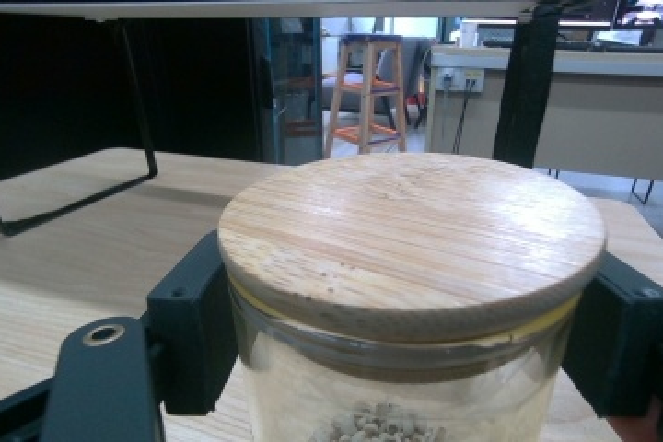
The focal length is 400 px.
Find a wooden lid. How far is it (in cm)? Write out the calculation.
Location: (407, 247)
Edge pixels: (221, 247), (603, 247)
Size in pixels = 603 - 221 = 382 px
True size ~ 6.1 cm
Depth = focal length * true size / size in pixels = 400 * 6.1 / 382 = 6.4 cm
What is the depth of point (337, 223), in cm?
7.2
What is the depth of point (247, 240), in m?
0.068
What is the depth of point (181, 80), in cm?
148.8
